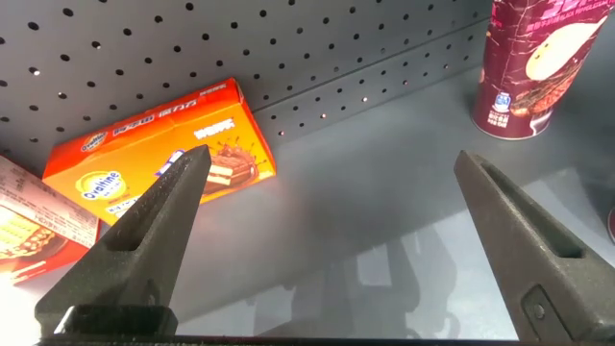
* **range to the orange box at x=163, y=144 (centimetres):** 25.7
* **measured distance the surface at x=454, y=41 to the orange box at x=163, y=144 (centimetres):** 30.3
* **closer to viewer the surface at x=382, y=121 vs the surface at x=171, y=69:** surface at x=171, y=69
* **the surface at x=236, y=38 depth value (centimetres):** 25.5
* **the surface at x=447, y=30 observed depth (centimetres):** 32.1
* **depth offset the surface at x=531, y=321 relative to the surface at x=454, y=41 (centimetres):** -24.8
